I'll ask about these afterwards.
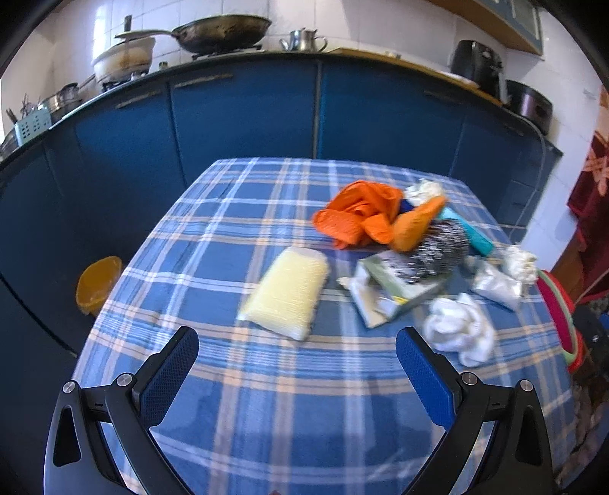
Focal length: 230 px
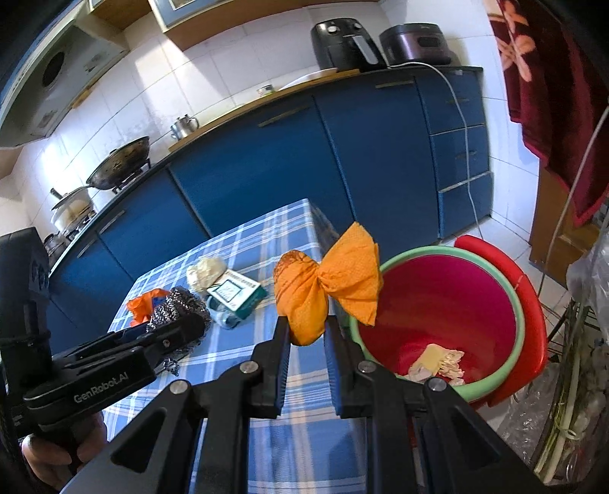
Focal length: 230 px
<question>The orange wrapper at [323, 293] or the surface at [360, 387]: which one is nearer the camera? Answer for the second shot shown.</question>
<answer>the surface at [360, 387]</answer>
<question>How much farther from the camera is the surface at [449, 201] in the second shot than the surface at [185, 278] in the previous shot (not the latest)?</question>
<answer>0.612 meters</answer>
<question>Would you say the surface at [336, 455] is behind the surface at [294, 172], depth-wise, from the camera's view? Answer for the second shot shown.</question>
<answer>no</answer>
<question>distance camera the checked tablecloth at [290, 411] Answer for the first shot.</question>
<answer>0.134 meters</answer>
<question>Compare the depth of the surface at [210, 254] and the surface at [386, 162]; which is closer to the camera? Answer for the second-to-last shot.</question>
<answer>the surface at [210, 254]</answer>
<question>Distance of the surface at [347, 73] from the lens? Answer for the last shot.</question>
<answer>0.498 meters</answer>
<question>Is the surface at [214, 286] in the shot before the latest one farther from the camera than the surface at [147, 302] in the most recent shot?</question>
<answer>no</answer>
